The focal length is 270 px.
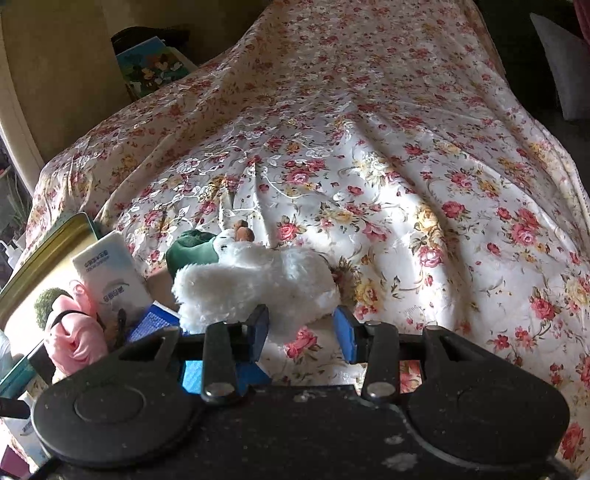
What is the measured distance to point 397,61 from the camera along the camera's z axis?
549 millimetres

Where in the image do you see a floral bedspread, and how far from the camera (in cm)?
[368,166], 29.1 cm

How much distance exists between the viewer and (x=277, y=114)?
1.573 feet

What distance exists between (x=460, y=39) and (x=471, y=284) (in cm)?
75.2

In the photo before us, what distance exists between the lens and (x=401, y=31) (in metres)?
0.574

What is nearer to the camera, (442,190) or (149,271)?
(442,190)

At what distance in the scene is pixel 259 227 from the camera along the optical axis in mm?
277

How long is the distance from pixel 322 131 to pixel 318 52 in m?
0.424

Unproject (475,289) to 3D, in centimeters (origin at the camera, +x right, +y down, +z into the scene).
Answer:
(13.0, 3.5, 17.6)

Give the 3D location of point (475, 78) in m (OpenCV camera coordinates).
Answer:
(0.431, -0.412, 0.494)

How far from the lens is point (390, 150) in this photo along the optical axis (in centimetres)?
32.5

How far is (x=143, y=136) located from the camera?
420mm

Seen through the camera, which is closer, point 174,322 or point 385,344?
point 385,344

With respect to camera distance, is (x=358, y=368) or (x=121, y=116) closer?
(x=358, y=368)

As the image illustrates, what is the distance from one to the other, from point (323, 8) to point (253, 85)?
17.20 inches

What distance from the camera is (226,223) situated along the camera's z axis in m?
0.296

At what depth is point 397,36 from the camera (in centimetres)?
57.6

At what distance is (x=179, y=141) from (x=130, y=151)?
9.3cm
